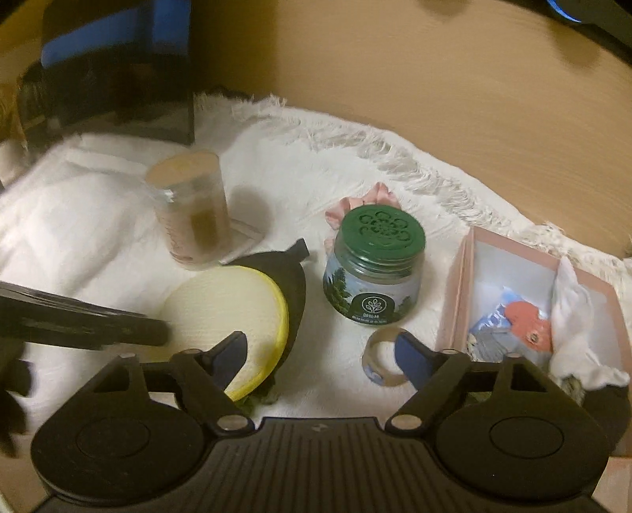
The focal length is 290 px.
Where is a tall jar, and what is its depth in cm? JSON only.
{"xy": [371, 280], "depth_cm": 20.8}
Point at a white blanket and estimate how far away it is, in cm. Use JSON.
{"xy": [79, 230], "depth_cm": 26.7}
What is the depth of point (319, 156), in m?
0.319
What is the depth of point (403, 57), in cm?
25.7
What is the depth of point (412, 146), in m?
0.299
